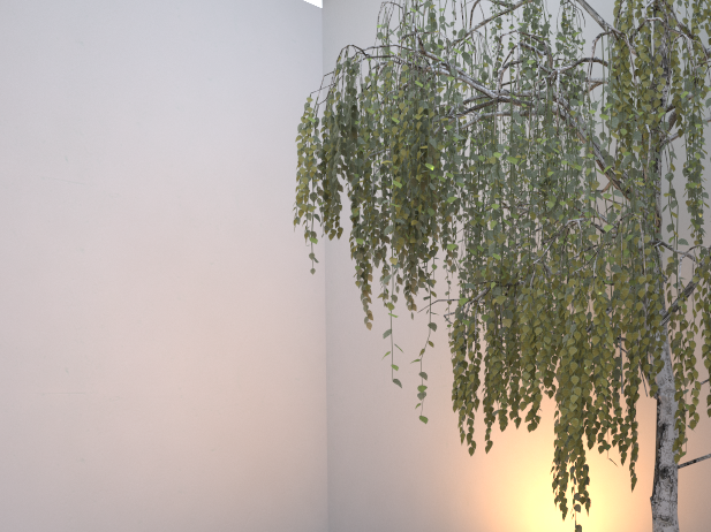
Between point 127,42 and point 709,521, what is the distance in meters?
3.31

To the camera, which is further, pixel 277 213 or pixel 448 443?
pixel 277 213

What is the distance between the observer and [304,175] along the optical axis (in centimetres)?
301

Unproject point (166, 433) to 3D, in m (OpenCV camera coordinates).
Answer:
(-0.81, 0.76, 4.70)

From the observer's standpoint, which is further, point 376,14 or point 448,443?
point 376,14

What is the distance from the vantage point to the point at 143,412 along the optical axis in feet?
15.2

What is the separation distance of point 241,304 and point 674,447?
311cm

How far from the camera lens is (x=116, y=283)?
4669mm

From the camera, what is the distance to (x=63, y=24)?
471cm

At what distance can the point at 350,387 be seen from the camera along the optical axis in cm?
519

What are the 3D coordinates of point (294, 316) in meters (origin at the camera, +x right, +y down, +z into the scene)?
(-0.30, 0.26, 5.26)

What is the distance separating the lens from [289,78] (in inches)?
215

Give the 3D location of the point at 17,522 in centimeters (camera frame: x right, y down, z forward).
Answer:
(-127, 102, 423)

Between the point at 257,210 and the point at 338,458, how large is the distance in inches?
51.8

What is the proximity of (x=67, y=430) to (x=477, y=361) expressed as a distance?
2212 mm

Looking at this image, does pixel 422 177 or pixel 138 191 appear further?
pixel 138 191

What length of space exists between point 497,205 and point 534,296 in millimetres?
312

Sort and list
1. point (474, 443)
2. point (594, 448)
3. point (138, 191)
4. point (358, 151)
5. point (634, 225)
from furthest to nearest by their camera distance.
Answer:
1. point (138, 191)
2. point (594, 448)
3. point (358, 151)
4. point (474, 443)
5. point (634, 225)

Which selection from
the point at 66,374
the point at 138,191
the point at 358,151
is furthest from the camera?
the point at 138,191

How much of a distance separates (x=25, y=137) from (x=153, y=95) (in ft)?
2.05

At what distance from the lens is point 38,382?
4.38 metres

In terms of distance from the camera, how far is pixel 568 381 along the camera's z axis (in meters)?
2.22

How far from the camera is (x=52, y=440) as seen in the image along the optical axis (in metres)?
4.37
